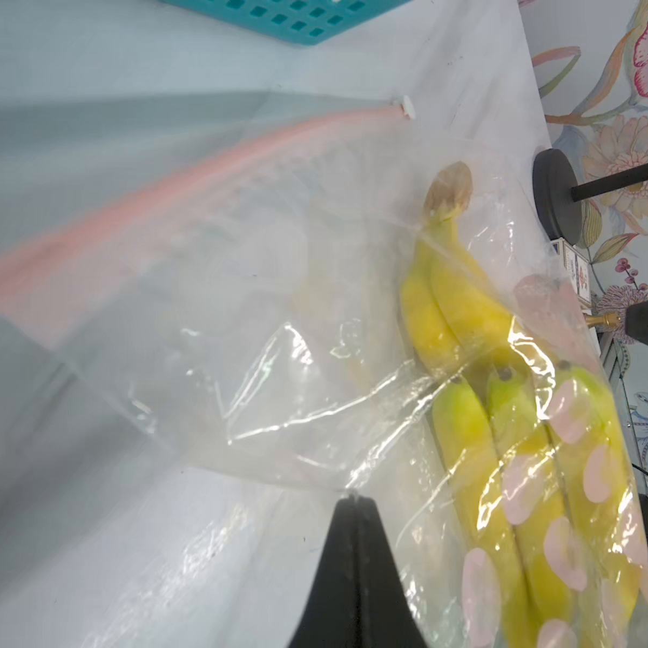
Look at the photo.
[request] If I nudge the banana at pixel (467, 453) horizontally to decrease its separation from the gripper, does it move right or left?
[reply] left
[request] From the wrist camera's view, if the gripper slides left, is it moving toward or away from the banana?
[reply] away from
